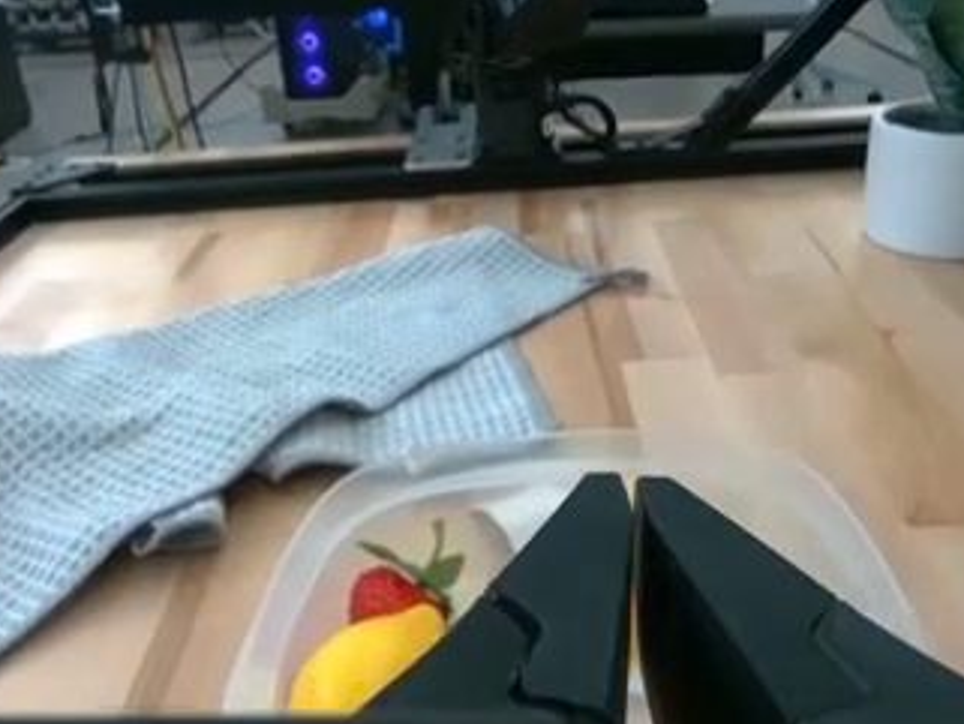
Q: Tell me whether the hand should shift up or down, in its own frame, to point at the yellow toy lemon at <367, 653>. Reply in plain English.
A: The gripper should go down.
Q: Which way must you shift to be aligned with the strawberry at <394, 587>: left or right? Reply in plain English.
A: Should be left.
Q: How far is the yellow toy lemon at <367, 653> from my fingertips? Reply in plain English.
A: 6.2 inches in a straight line.
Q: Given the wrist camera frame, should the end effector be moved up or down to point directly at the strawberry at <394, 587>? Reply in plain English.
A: Down from the camera's view.
